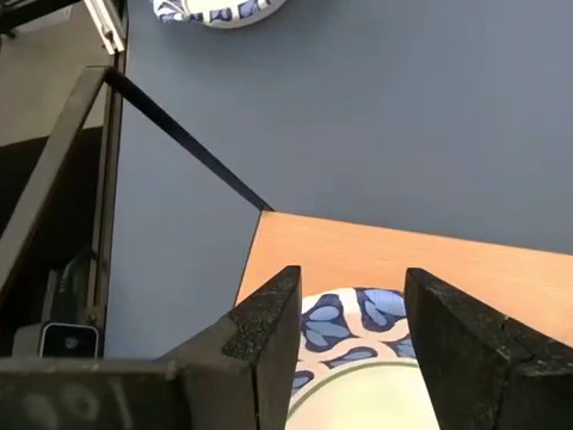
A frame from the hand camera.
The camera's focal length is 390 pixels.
Tell me how far into the scene the spot at pixel column 560, row 68 sits, measured from the camera. (in centimetres)
approx. 25.3 cm
Distance of the spot at pixel column 379, row 130 from camera < 20 cm? Reply YES or NO.
NO
Which one is more in the foreground, the spot at pixel column 38, row 284 or the spot at pixel column 511, row 167?
the spot at pixel column 511, row 167
In three-dimensional space, how far apart are the spot at pixel column 511, row 167 and the spot at pixel column 35, row 271, in centimetres?
approx. 35.2 cm
Depth estimate for the spot at pixel column 474, row 103, please. (in centimetres)
approx. 26.8 cm
What's the camera's distance to the spot at pixel column 35, row 271, in centimetres?
approx. 30.8 cm
Can you estimate how far the spot at pixel column 38, row 284 is from the spot at pixel column 379, row 130, in centimetres?
approx. 27.7 cm
